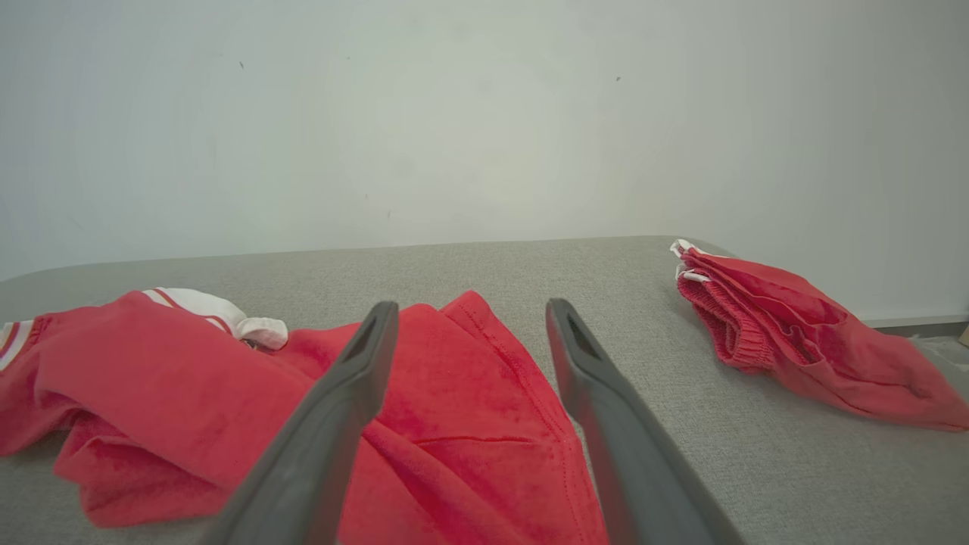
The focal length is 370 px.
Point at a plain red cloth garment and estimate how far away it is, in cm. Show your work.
Location: (789, 335)
Edges: (798, 393), (835, 302)
Span in the image = √((835 − 798)² + (393 − 302)²) = 98 px
Physical span ≈ 6.3 cm
Distance from the camera = focal length × physical span ÷ span in the image = 370 × 6.3 ÷ 98 = 23.8 cm
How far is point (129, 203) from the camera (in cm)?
63.5
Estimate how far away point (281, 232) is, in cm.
66.6
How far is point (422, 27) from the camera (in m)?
0.53
